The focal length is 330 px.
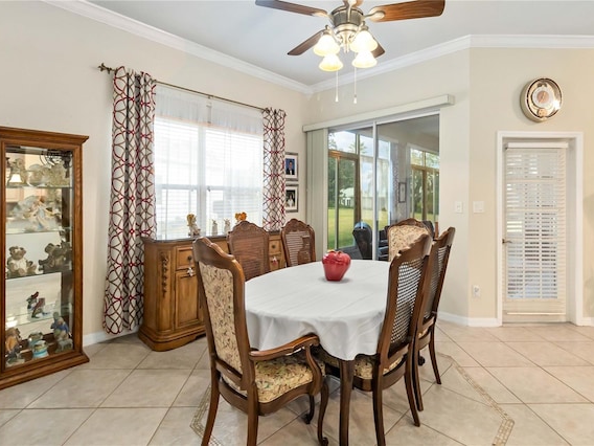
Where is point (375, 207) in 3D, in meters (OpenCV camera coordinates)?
(1.03, -0.20, 4.27)

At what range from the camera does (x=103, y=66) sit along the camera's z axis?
115 inches

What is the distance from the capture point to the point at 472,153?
3343 millimetres

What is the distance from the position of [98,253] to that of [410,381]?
275 cm

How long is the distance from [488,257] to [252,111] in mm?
3163

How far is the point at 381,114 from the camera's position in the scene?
3.95 meters

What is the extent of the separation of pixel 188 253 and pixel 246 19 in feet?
7.17

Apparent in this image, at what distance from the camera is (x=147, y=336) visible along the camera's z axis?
3.01 metres

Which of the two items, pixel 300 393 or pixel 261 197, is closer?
pixel 300 393

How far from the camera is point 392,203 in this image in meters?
4.13

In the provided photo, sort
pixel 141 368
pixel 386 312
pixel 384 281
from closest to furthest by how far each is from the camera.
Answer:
pixel 386 312 → pixel 384 281 → pixel 141 368

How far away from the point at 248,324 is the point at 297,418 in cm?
75

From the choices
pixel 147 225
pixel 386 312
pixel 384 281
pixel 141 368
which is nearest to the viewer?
pixel 386 312

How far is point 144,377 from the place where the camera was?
2448 mm

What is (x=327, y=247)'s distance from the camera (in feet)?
15.5

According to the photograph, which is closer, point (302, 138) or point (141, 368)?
point (141, 368)

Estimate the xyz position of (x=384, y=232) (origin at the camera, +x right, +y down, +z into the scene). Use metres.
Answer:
(1.14, 0.13, 4.25)

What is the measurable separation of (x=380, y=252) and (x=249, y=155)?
2085 mm

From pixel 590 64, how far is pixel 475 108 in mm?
1232

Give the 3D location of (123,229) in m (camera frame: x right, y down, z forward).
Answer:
(-1.54, 0.06, 2.99)

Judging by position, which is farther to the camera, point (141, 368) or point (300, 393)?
point (141, 368)

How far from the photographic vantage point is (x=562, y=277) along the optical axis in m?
3.42

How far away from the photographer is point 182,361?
8.86ft
